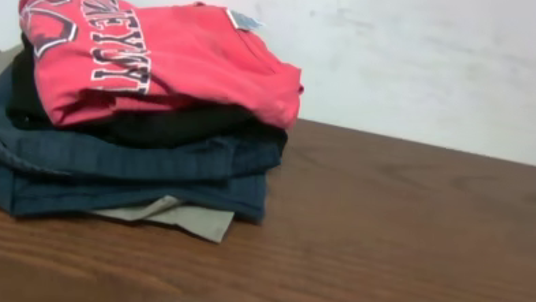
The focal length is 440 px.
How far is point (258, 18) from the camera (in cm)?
55.9
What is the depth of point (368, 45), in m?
0.571
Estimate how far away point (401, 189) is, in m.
0.518
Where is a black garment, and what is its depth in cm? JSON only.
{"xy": [169, 129], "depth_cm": 35.7}
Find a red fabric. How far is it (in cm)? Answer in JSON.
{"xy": [127, 58], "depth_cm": 34.3}
